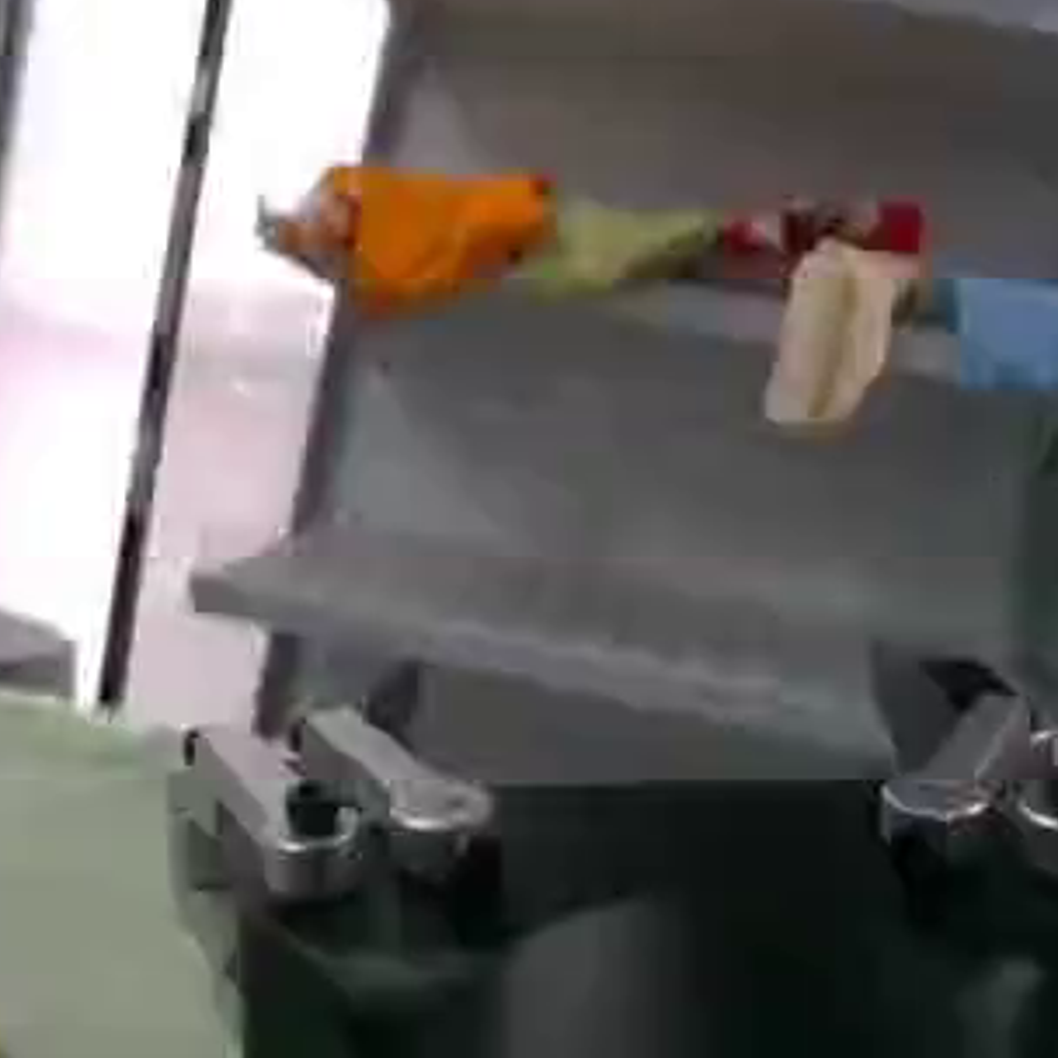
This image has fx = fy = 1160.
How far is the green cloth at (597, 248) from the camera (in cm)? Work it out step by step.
Physical size ≈ 16.2 cm
Edges: (537, 248), (704, 248)
Size in pixels = 704 - 537 = 167 px
Distance from the camera = focal length · physical size / size in pixels = 1160 · 16.2 / 167 = 112.5 cm
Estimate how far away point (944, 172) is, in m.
1.424
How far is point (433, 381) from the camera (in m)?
1.511
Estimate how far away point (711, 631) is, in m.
1.194
